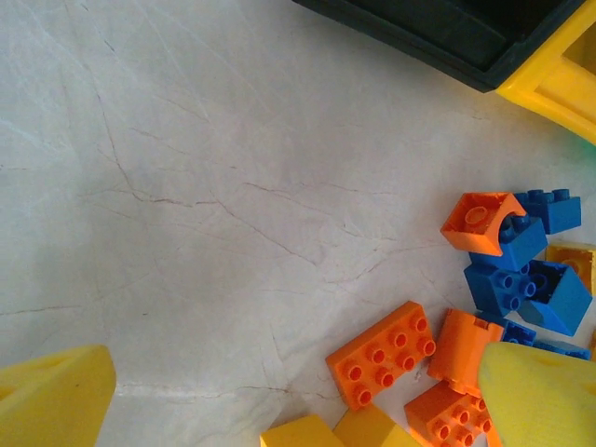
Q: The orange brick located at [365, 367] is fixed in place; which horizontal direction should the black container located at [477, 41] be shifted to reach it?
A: left
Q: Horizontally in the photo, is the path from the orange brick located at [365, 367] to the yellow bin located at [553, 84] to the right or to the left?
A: right
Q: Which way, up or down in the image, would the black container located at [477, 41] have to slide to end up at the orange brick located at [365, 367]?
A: down
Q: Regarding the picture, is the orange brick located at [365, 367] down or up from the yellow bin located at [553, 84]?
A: down
